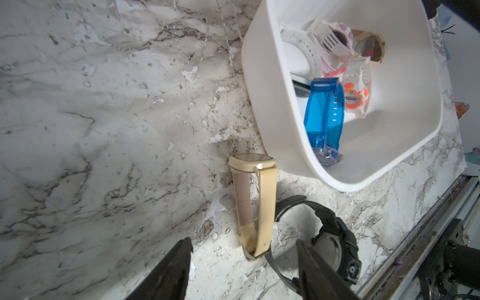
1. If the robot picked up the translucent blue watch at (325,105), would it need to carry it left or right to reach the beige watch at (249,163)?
Left.
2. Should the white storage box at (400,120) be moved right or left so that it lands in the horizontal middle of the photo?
Left.
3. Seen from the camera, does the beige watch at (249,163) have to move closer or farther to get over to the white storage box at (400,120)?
Farther.
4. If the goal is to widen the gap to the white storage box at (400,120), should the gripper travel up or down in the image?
Down.
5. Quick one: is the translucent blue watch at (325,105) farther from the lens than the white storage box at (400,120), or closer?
Closer.
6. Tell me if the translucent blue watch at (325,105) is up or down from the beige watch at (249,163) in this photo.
Up.
